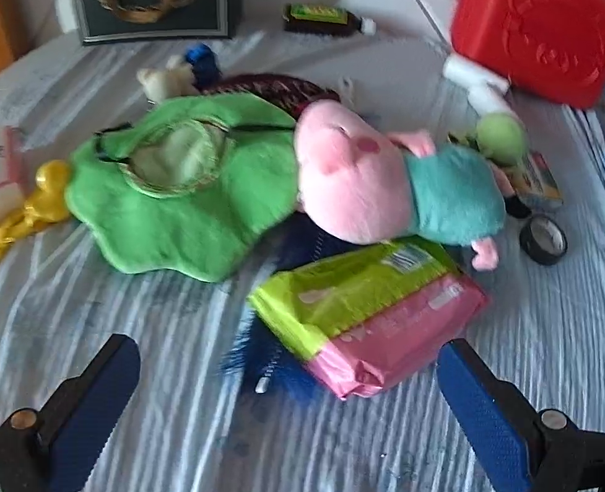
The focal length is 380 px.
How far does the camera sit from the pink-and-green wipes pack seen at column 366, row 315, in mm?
around 240 millimeters

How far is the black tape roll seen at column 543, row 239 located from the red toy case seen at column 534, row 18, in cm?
around 34.8 centimeters

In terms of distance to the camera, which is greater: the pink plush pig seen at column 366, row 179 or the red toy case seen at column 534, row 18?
the red toy case

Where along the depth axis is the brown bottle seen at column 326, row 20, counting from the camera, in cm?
around 53.0 centimeters

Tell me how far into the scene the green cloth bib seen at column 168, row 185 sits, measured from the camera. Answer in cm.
around 29.8 centimeters

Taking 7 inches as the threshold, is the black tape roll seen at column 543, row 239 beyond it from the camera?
yes

